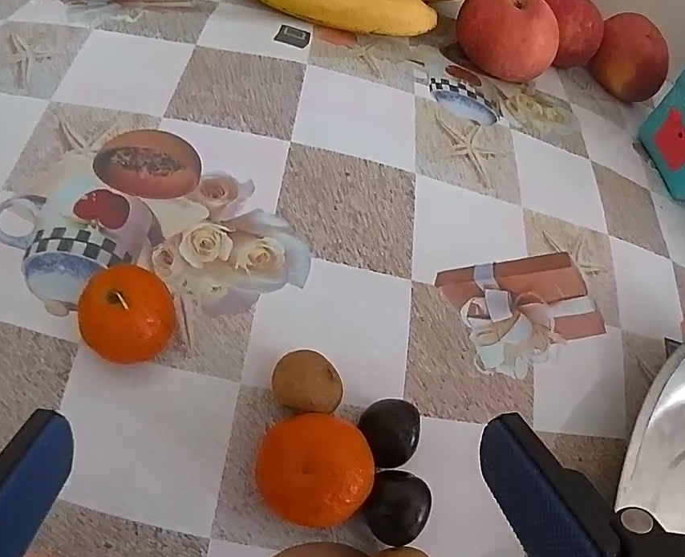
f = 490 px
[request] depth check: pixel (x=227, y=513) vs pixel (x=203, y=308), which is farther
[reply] pixel (x=203, y=308)
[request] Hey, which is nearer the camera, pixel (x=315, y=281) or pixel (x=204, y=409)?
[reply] pixel (x=204, y=409)
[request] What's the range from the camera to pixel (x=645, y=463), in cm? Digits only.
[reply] 21.9
